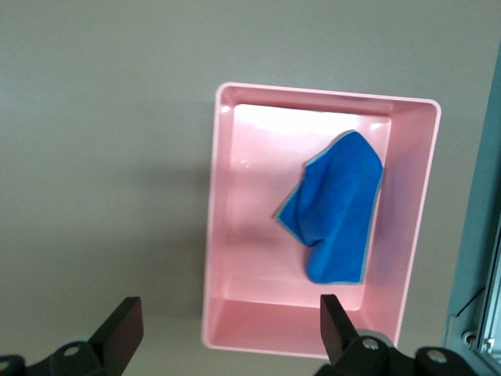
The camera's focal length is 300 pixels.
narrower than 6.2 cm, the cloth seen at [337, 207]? no
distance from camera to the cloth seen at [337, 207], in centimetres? 38.4
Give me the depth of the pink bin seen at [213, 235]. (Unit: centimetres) 37.1
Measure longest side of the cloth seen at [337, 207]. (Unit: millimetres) 216
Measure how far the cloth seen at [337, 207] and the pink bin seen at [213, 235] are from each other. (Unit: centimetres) 15.9
